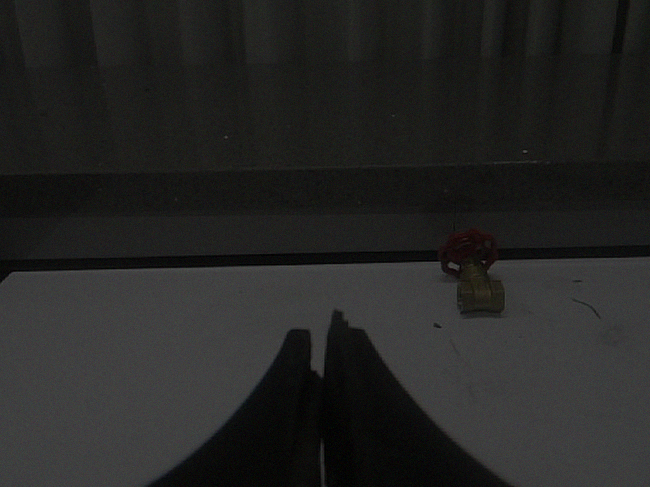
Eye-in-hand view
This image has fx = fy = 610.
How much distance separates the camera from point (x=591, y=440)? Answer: 36.2 centimeters.
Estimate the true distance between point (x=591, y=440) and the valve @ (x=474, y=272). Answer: 17.2 centimeters.
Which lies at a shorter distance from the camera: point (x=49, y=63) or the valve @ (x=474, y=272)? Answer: The valve @ (x=474, y=272).
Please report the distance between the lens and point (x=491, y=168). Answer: 53.9 centimeters.
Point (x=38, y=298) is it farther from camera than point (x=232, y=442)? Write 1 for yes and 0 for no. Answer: 1
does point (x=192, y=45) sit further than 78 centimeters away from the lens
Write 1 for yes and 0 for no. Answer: 1
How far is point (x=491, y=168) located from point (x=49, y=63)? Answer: 84.0 centimeters.
